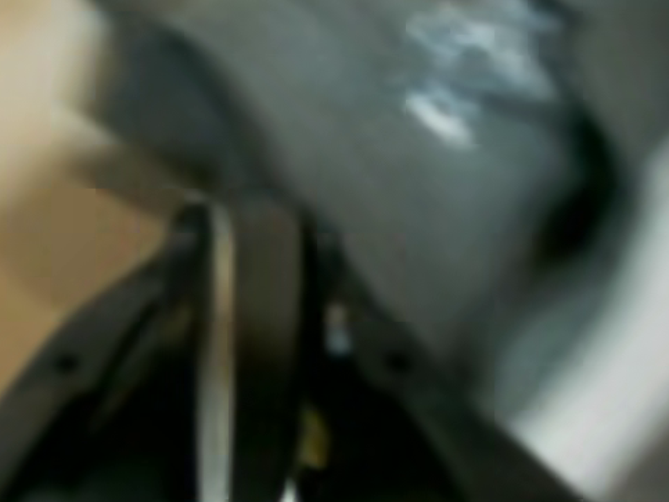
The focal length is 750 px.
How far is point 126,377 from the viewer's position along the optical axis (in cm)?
8.6

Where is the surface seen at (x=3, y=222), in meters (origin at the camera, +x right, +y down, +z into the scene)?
(-0.070, -0.006, 0.153)

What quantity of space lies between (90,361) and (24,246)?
8.2cm

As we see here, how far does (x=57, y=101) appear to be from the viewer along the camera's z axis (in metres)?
0.156

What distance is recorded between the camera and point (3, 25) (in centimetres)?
14.7

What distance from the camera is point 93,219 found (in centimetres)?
16.6

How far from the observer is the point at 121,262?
17.1 centimetres

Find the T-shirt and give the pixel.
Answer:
(367, 93)

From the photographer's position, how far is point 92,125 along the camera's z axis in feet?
0.530

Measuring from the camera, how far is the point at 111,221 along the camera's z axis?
0.168 metres

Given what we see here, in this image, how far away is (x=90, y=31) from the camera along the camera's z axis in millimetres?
159

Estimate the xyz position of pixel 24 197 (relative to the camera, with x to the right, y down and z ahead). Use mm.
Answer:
(-66, -11, 155)
